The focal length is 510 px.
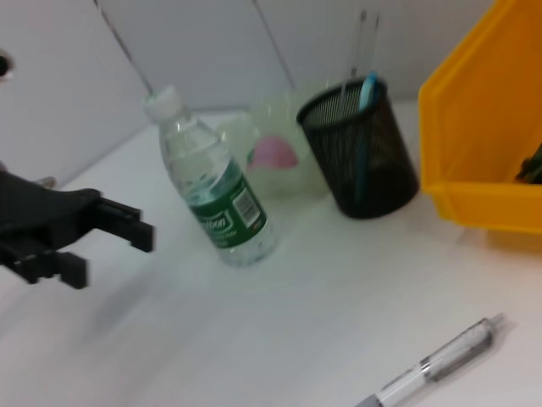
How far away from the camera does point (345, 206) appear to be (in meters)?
0.473

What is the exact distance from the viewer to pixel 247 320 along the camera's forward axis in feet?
1.399

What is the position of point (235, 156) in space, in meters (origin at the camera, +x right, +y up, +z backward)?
(-0.053, 0.062, -0.653)

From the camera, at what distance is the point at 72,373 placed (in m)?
0.475

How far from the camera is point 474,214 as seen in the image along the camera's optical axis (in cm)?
35.3

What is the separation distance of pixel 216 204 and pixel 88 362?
19.1 centimetres

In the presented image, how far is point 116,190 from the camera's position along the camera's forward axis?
818mm

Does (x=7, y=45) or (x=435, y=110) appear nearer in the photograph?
(x=435, y=110)

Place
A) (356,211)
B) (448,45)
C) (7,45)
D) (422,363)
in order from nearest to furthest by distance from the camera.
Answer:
(422,363) < (356,211) < (448,45) < (7,45)

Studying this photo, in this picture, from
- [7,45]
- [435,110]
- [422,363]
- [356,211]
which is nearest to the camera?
[422,363]

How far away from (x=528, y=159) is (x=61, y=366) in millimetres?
449

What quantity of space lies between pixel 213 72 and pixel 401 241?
54.5 centimetres

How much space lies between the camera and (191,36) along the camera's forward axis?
0.836 metres

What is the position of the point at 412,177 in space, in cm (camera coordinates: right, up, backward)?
(12.2, 2.4, -46.1)

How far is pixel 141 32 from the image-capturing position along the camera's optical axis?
3.025 ft

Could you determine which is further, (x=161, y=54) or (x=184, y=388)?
(x=161, y=54)

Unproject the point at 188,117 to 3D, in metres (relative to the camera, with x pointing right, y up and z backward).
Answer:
(-0.074, 0.073, -0.430)

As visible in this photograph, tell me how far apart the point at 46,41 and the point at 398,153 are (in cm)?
73.8

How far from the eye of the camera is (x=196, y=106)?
965 mm

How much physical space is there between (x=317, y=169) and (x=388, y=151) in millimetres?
108

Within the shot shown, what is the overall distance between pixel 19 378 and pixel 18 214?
238 millimetres

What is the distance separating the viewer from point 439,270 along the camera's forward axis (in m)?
0.380
